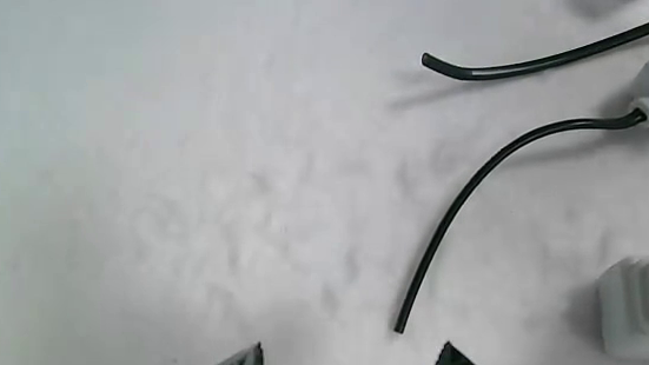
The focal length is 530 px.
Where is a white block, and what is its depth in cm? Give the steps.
Location: (633, 310)
Edges: (633, 258), (633, 358)
Size in pixels = 358 - 258 = 100 px
Physical size: about 2.9 cm
Distance = focal length * physical size / size in pixels = 530 * 2.9 / 100 = 15.4 cm
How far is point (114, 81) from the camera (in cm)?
21.3
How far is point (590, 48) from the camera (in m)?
0.19
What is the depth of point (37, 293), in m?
0.19
